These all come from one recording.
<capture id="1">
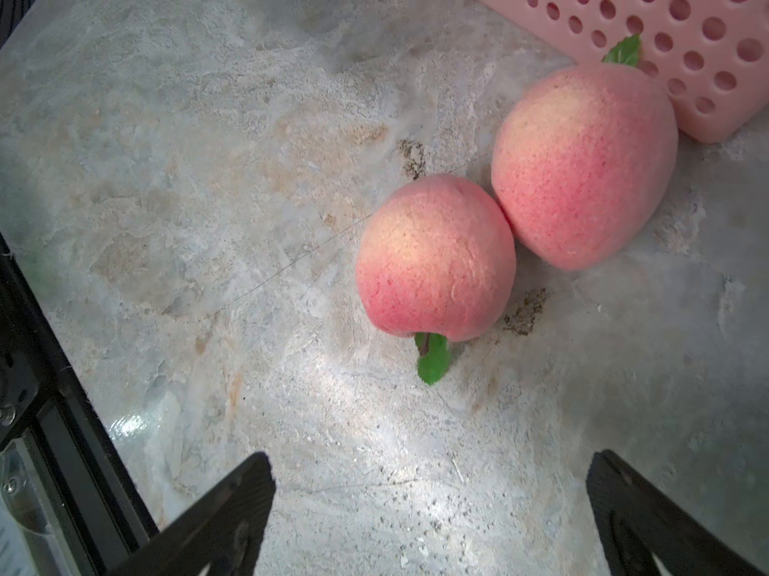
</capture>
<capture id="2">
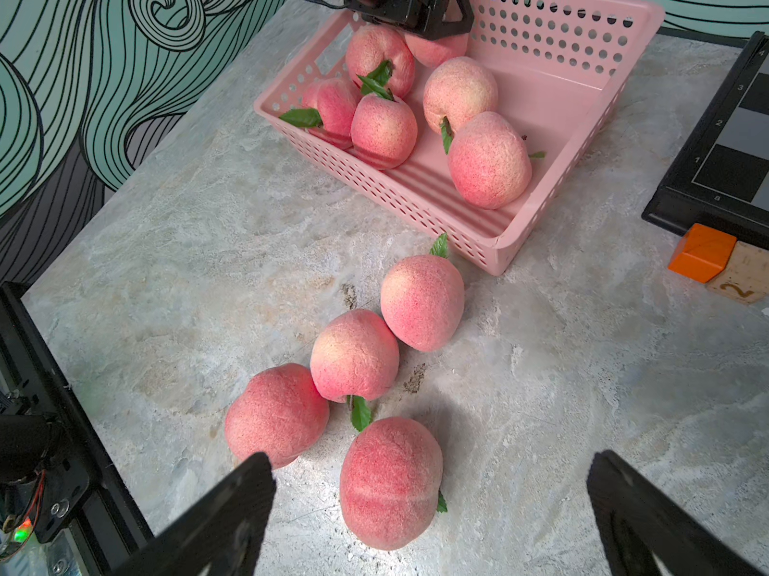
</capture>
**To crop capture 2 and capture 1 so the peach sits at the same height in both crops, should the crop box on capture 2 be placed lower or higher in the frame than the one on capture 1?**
Lower.

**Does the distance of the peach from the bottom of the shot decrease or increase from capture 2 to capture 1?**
Increase.

